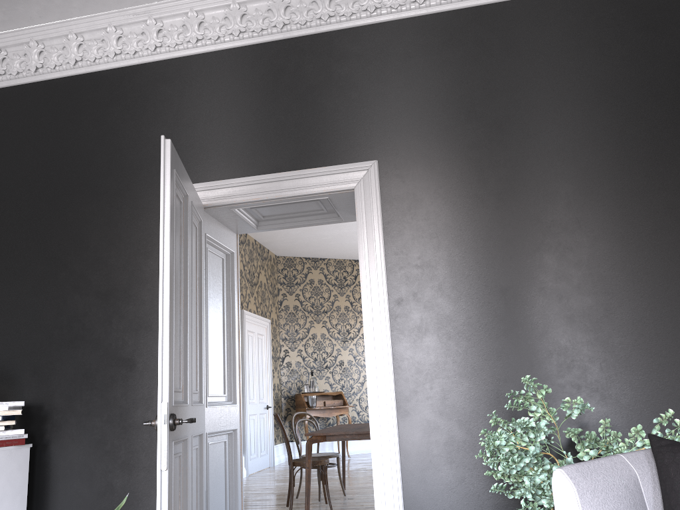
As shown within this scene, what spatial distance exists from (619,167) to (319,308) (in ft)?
28.6

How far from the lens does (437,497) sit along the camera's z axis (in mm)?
3303

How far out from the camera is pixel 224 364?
424cm

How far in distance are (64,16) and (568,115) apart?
11.9 ft

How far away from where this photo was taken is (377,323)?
3.56 meters

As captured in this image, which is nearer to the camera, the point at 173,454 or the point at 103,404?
the point at 173,454

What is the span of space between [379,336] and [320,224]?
1.27 m

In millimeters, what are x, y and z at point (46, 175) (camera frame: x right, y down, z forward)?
(-2130, -661, 4268)

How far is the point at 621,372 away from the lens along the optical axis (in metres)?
3.25

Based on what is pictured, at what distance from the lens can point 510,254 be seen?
11.5ft

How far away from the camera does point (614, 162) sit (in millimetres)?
3493

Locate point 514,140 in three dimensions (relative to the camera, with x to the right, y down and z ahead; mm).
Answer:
(1082, -781, 3640)

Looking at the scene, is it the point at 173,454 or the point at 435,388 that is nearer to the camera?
the point at 173,454

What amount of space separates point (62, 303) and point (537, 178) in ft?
10.6

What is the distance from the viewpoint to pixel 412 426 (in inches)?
134

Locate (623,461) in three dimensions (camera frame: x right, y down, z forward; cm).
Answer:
(98, 67, 204)

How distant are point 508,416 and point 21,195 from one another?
3.66 meters

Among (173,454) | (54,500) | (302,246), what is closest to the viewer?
(173,454)

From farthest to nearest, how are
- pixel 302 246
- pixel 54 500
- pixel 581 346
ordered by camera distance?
pixel 302 246 > pixel 54 500 > pixel 581 346

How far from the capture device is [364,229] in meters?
3.70

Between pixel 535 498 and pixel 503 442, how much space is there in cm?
24

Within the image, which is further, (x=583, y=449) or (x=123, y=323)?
(x=123, y=323)

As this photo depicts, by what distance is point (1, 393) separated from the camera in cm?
398
